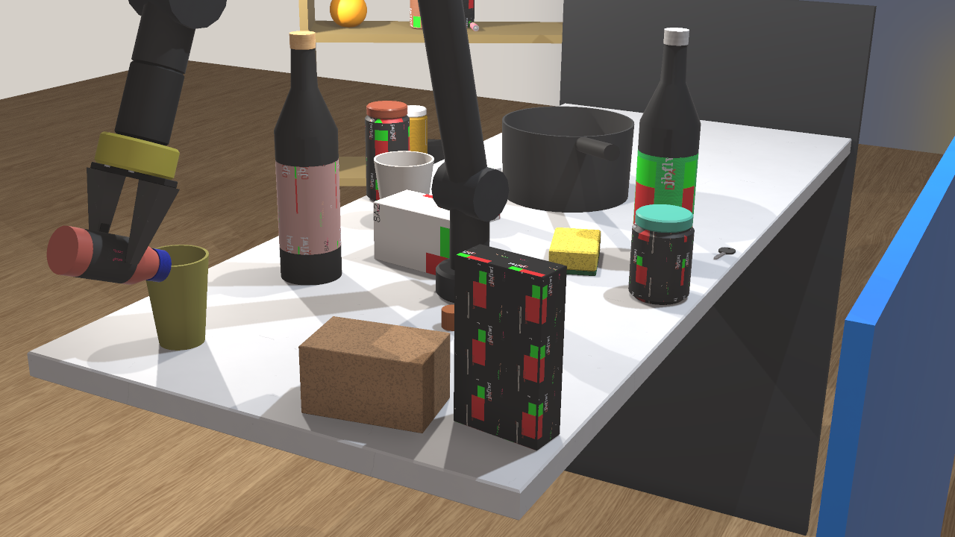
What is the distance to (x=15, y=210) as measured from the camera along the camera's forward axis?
14.663ft

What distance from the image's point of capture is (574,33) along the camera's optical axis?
236.2 centimetres

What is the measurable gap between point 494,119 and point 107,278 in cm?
504.3

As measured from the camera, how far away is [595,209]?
1729 millimetres

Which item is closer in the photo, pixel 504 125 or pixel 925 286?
pixel 925 286

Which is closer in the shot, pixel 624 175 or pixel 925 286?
pixel 925 286

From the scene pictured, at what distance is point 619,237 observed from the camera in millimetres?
1619

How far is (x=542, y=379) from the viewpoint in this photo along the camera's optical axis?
1.035 meters

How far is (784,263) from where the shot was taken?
7.556ft

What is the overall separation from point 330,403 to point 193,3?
0.384 meters

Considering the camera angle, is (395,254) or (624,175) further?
(624,175)

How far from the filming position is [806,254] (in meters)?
2.277

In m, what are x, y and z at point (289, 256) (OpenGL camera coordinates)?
(-0.230, 0.014, -1.428)

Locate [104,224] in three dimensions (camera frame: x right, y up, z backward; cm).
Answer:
(-33.5, 3.9, -104.9)

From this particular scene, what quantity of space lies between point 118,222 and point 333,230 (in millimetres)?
3149

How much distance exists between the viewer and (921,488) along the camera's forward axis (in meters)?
1.541

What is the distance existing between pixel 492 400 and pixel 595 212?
705 millimetres
